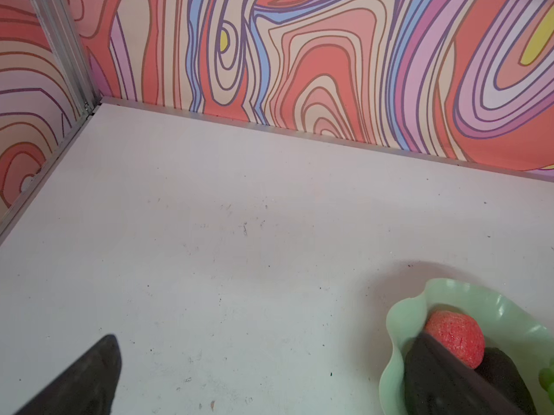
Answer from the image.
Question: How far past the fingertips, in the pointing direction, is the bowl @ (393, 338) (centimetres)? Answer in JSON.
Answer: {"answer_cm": 13.9}

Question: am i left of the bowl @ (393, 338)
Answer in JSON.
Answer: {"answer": true}

